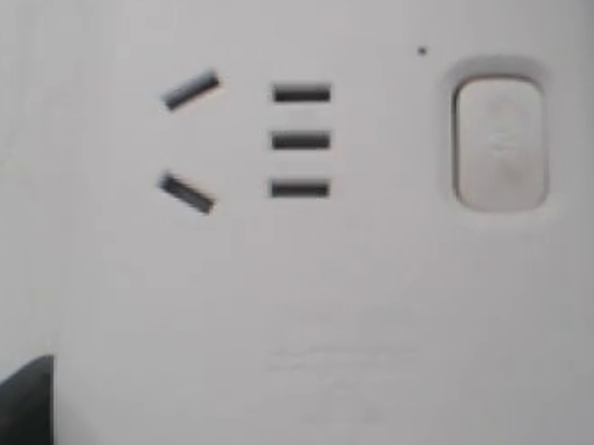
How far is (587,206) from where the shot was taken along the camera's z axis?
0.106 metres

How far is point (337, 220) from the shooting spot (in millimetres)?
108

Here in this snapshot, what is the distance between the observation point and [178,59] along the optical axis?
11.7cm

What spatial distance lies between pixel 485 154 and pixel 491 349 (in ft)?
0.079

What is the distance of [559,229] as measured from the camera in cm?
10.5

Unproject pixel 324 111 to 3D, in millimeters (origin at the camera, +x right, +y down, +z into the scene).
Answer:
(4, -14, 112)

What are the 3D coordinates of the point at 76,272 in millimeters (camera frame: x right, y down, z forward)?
(-28, 6, 114)

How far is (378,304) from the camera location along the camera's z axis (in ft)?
0.345

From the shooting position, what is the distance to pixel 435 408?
10.2cm

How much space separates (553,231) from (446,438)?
2.8 centimetres

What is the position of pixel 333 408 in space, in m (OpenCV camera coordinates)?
(0.004, 0.022, 0.103)

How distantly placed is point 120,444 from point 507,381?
0.046 meters

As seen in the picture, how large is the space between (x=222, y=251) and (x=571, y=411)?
4.6 cm

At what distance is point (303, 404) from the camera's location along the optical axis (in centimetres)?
10.4

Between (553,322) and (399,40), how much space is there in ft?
0.134

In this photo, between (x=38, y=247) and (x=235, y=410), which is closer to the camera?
(x=235, y=410)

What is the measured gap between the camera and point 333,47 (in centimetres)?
11.4

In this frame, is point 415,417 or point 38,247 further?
point 38,247

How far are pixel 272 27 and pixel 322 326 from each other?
40mm

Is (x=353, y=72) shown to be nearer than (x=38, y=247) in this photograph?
Yes

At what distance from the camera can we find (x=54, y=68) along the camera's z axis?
0.149 m
